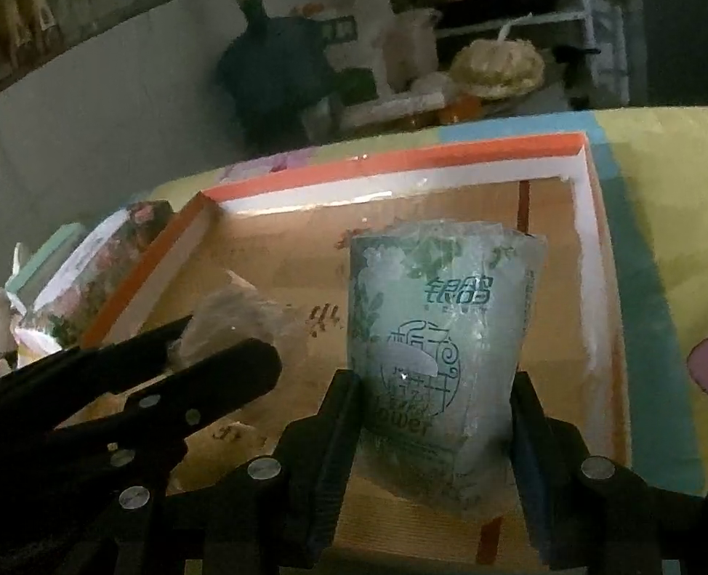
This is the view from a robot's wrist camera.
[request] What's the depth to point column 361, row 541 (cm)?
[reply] 14.3 centimetres.
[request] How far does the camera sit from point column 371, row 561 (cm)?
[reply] 13.7 centimetres.
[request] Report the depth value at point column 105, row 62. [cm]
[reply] 70.0 centimetres.
